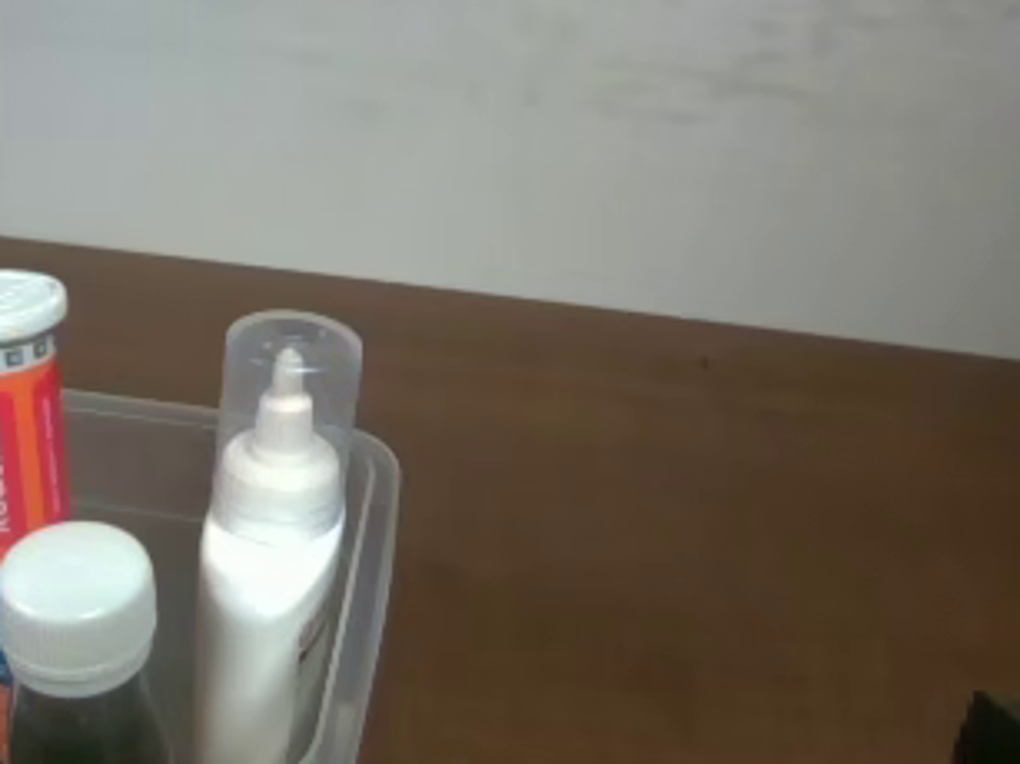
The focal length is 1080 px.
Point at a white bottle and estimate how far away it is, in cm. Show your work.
Position in the image: (277, 516)
Endpoints: (204, 547), (336, 565)
Size in the image = √((336 - 204)² + (565 - 547)²) = 133 px
Actual size ≈ 3.0 cm
Distance = focal length · actual size / size in the image = 1080 · 3.0 / 133 = 24.4 cm
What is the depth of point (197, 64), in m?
0.59
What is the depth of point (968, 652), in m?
0.38
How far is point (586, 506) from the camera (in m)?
0.45
